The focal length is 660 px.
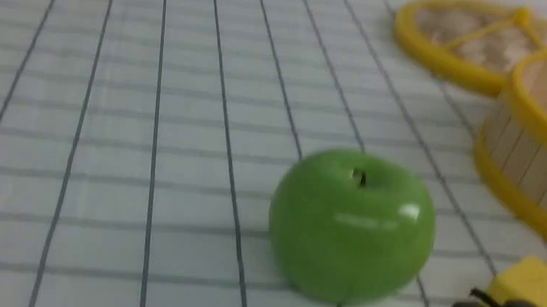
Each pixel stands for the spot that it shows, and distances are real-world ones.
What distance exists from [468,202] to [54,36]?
13.01 inches

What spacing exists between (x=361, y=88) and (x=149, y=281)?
287 millimetres

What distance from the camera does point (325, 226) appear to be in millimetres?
293

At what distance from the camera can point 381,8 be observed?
2.345ft

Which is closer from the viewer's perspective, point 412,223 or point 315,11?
point 412,223

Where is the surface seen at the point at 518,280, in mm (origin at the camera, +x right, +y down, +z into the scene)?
(116, 60, 319)

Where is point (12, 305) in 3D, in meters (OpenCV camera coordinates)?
(-0.116, 0.067, 0.284)

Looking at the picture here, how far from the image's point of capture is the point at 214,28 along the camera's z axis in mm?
587

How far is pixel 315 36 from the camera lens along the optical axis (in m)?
0.61

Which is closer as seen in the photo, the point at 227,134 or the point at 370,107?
the point at 227,134

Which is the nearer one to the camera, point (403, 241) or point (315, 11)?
point (403, 241)

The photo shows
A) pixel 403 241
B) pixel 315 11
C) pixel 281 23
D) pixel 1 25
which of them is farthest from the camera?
pixel 315 11

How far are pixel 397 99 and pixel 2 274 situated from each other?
34.2cm

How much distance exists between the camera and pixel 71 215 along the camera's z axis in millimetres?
343

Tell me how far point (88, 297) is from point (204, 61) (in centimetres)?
27.3

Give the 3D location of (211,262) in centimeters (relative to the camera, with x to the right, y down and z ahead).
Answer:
(-3.2, 5.6, 33.4)

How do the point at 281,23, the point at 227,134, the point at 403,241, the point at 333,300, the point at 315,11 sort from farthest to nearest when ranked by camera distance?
the point at 315,11, the point at 281,23, the point at 227,134, the point at 333,300, the point at 403,241

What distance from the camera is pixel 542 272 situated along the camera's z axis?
0.33 meters

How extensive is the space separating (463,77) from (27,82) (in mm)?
356

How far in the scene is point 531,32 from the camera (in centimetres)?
63.7

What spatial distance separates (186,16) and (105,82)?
0.15 m

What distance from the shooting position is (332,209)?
293 mm

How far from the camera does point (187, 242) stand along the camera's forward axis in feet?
1.13
